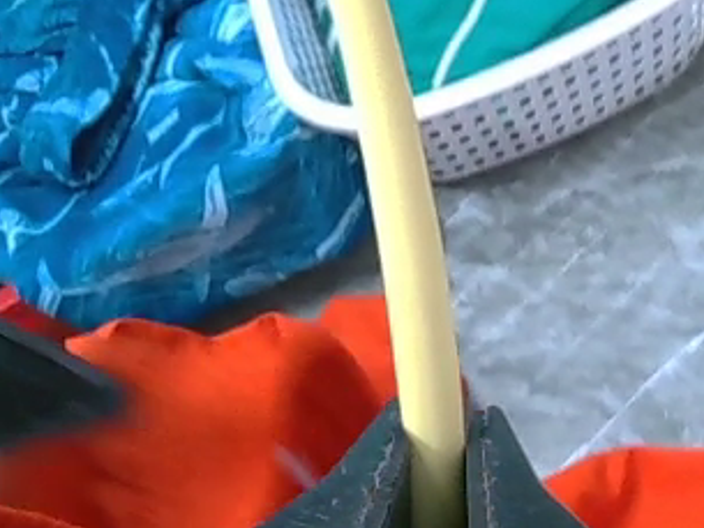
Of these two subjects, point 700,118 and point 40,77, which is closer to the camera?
point 700,118

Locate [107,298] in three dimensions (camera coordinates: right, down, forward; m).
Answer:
(-0.117, 0.017, 0.461)

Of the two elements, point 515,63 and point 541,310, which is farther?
point 541,310

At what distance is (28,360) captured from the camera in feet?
1.00

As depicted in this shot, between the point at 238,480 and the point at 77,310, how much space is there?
186 mm

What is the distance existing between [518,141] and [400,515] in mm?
375

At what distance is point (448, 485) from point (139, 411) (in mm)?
225

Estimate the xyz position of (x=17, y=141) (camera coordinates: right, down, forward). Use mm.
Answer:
(-177, -65, 516)

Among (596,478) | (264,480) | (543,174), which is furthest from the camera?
(543,174)

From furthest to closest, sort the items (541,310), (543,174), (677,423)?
(543,174)
(541,310)
(677,423)

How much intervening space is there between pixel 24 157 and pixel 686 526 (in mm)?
383

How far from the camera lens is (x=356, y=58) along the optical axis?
12.9 cm

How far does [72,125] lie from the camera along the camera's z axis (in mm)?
499

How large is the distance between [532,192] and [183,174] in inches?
6.87

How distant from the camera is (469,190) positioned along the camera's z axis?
486mm

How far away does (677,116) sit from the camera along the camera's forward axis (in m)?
0.45

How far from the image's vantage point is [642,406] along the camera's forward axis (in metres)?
0.39

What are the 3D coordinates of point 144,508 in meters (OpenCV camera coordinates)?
(-0.069, 0.083, 0.313)

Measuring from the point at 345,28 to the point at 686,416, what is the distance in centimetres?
30.1

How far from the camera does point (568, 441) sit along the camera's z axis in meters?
0.39

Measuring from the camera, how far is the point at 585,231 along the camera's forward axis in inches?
17.44

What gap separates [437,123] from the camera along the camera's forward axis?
16.84 inches

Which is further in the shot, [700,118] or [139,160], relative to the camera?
[139,160]
